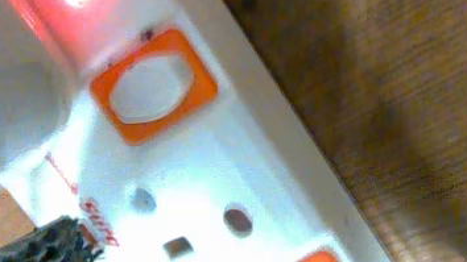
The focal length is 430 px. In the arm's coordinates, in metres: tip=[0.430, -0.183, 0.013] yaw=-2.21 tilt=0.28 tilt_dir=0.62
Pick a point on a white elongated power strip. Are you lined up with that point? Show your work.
White elongated power strip: pixel (213, 202)
Going straight down, the gripper lands at: (289, 243)
Offset right in the image ~ -0.014 m
Offset up in the image ~ 0.013 m
Image right, in the arm's axes = (cos(yaw), sin(yaw)) = (cos(-2.21), sin(-2.21)) = (-0.597, -0.803)
Image up, in the arm's axes = (-sin(yaw), cos(yaw)) = (0.803, -0.597)
Move = offset right * image right + offset up * image up = -0.014 * (-0.597, -0.803) + 0.013 * (0.803, -0.597) = (0.019, 0.003) m
Target = tip + move = (0.430, -0.183) + (0.019, 0.003) = (0.449, -0.180) m
Length of the move = sqrt(0.019**2 + 0.003**2) = 0.019 m
Lined up (within 0.02 m)? 0.019 < 0.02, so yes
